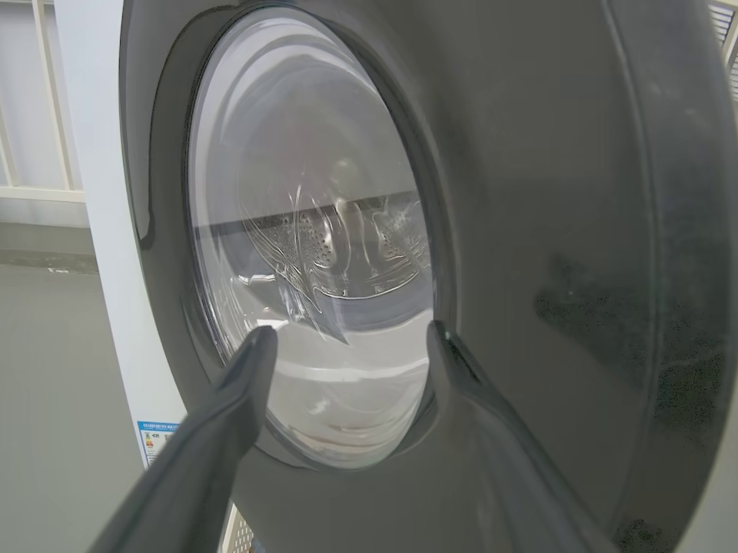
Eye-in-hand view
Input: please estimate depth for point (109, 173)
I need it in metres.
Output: About 0.393 metres.
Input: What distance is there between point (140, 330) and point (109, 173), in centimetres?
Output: The distance is about 19.9 centimetres.
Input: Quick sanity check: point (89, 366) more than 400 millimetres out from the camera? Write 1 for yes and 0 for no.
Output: 1
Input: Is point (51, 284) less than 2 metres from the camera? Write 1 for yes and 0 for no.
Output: 1
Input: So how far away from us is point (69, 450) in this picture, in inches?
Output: Roughly 24.6 inches from the viewpoint.
